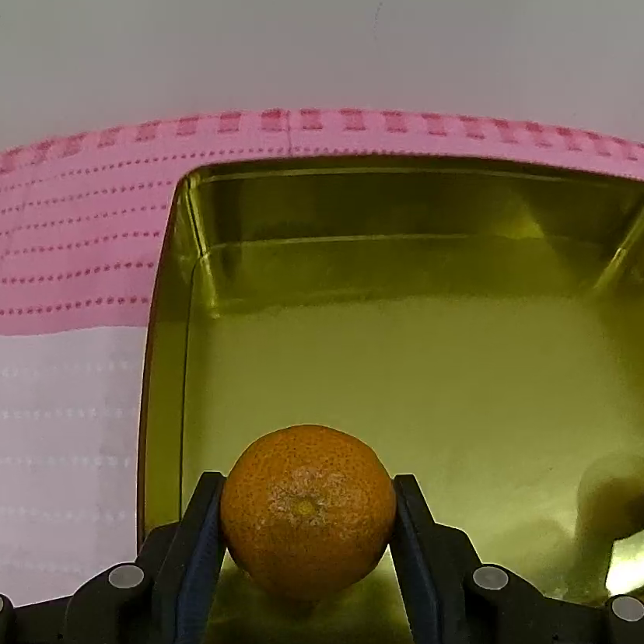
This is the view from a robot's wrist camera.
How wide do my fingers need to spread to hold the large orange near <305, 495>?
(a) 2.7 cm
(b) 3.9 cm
(b) 3.9 cm
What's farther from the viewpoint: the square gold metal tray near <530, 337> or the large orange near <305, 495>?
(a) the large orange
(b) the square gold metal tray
(b) the square gold metal tray
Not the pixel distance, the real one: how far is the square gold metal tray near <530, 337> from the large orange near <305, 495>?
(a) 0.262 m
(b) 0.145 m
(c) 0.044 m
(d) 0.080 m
(b) 0.145 m
